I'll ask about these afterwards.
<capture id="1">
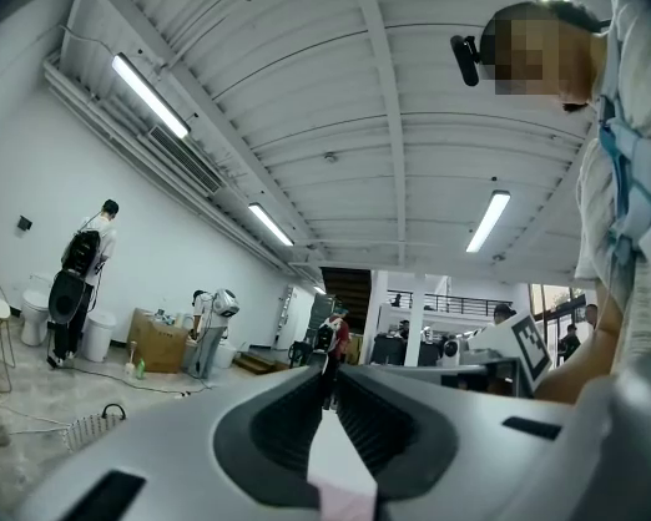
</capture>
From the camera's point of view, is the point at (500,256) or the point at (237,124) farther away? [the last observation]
Probably the point at (500,256).
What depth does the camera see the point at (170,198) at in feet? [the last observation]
Estimated at 8.5ft.
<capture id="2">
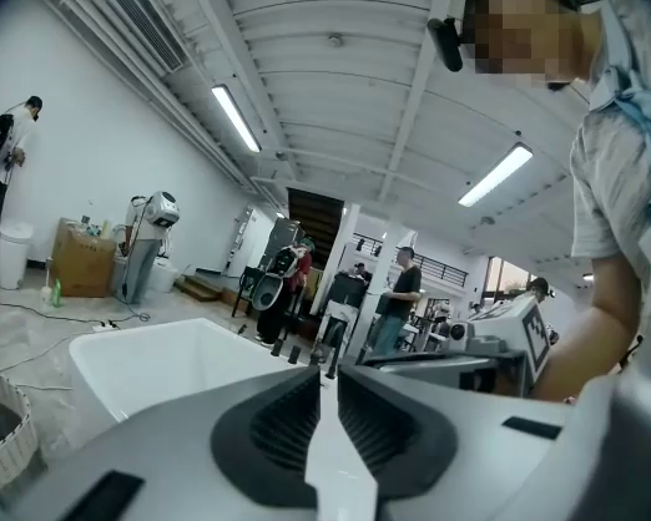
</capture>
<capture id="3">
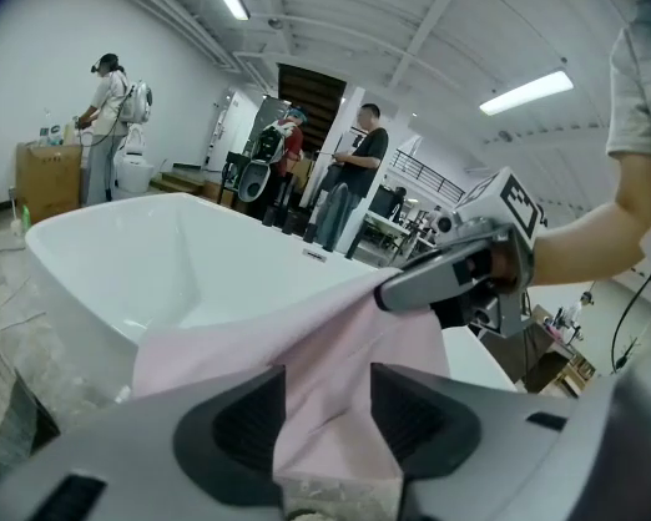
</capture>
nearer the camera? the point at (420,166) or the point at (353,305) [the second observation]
The point at (420,166), I think.
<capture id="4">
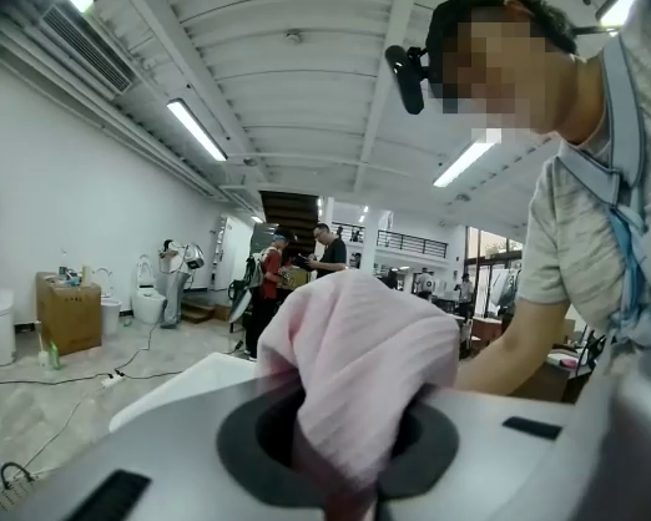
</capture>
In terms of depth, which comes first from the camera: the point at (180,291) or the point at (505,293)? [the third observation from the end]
the point at (180,291)
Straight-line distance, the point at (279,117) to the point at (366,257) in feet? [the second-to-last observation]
Around 9.6ft, point to point.
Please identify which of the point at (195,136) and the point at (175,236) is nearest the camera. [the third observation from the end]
Going with the point at (195,136).
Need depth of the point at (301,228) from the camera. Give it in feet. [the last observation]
About 15.3ft from the camera.
